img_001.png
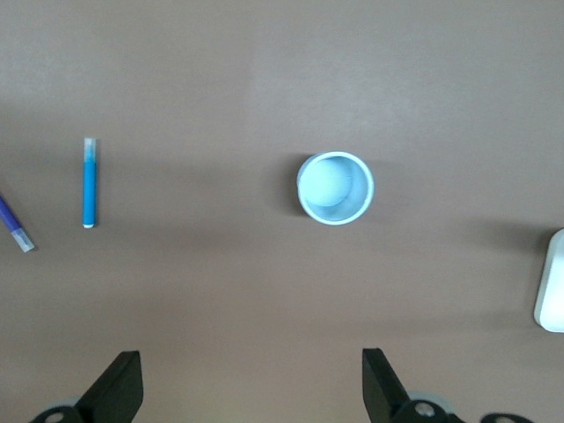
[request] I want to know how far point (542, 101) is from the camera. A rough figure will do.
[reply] About 529 mm.
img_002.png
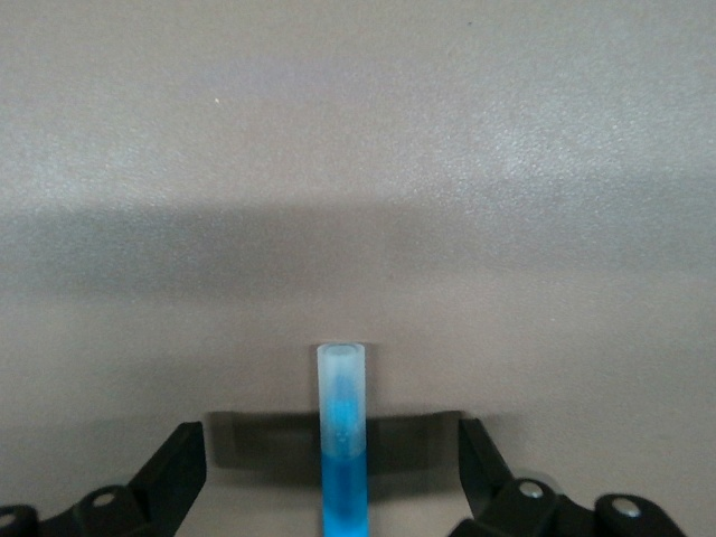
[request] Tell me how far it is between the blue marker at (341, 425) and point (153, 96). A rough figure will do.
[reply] ~118 mm
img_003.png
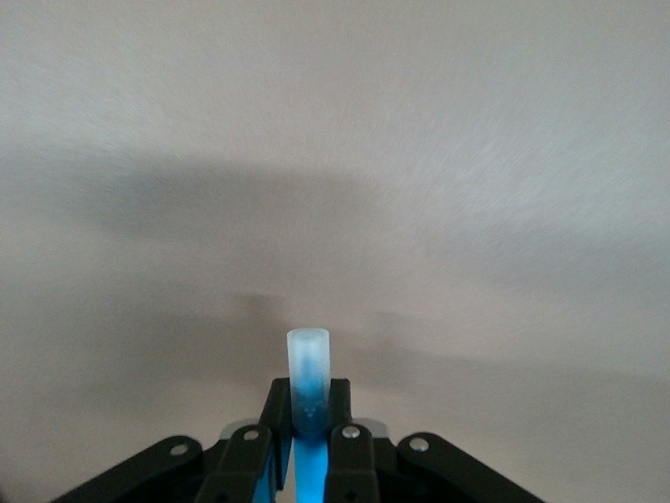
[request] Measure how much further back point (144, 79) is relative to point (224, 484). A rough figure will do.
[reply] Looks like 98 mm.
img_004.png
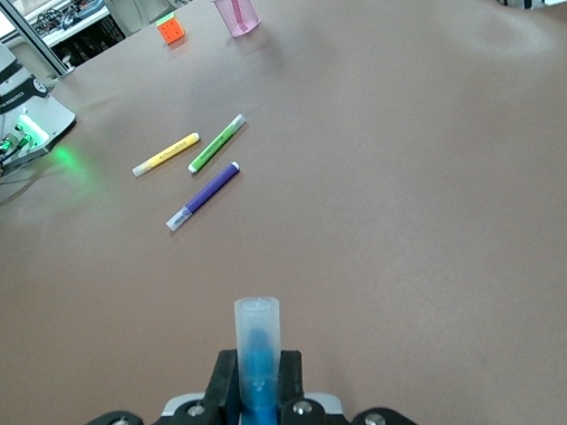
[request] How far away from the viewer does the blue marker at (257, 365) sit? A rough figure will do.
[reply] That's 146 mm.
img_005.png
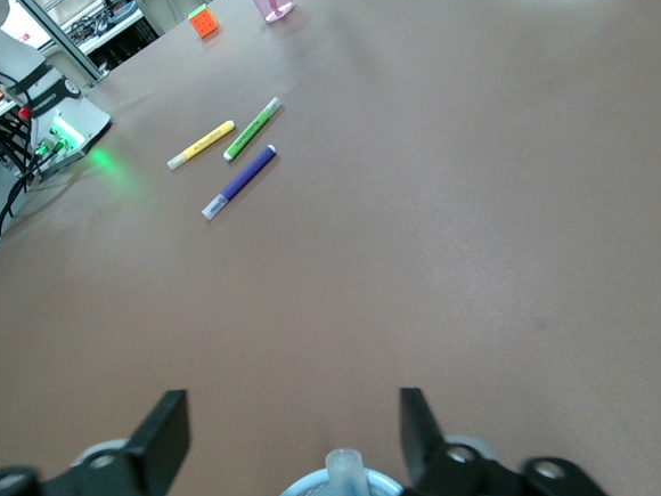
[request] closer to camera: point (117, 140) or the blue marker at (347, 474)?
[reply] The blue marker at (347, 474), I think.
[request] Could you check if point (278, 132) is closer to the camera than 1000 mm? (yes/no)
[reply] yes
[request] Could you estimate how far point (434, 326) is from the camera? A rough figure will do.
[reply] I'd estimate 325 mm.
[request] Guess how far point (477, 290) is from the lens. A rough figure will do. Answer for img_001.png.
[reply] Somewhere near 589 mm.
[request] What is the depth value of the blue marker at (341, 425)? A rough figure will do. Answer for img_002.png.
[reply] Estimated at 138 mm.
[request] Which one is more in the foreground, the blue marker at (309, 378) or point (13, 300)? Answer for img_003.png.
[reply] The nearer one is the blue marker at (309, 378).
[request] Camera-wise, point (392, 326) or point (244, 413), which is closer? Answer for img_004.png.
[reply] It looks like point (244, 413) is nearer.
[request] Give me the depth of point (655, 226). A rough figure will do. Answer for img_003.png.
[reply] It's roughly 196 mm from the lens.
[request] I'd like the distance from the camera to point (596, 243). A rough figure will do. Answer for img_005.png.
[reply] Its depth is about 306 mm.
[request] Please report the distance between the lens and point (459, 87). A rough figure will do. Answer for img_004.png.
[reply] I'd estimate 542 mm.
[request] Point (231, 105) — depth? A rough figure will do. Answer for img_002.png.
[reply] 132 mm.
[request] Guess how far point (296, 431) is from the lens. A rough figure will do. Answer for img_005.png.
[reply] I'd estimate 322 mm.
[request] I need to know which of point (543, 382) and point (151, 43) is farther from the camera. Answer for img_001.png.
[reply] That's point (543, 382).
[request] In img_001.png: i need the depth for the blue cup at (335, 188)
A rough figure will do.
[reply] Roughly 544 mm.
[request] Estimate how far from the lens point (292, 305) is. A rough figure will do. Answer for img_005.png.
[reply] Estimated at 406 mm.
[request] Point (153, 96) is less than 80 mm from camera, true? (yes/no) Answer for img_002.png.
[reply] no
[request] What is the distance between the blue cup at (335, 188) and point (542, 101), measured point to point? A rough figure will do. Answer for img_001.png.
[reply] About 314 mm.
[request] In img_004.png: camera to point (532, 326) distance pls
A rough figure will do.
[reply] Looks like 308 mm.
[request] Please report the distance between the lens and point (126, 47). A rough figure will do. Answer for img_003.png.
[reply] Around 185 mm.
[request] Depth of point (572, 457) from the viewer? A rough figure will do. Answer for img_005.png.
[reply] Estimated at 237 mm.
